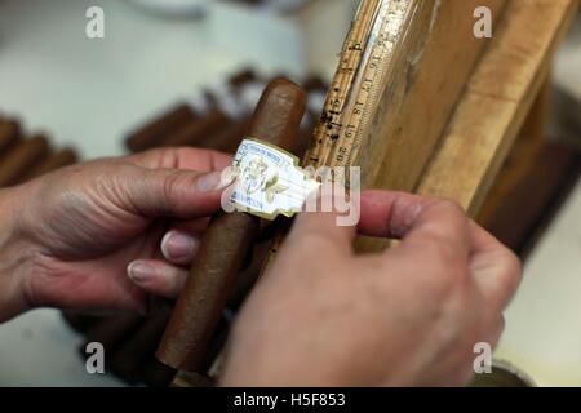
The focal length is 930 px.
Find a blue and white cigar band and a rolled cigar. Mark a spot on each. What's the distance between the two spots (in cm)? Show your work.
Blue and white cigar band: at (269, 181), depth ≈ 36.9 cm
Rolled cigar: at (226, 241), depth ≈ 38.1 cm
Offset in the image plane ≈ 3.0 cm
Depth offset = 38.1 - 36.9 = 1.2 cm
Straight-line distance = sqrt(offset in the image plane^2 + depth offset^2) = sqrt(3.0^2 + 1.2^2) = 3.2 cm
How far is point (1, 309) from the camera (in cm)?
48.1
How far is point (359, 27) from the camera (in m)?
0.384
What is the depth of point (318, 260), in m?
0.324
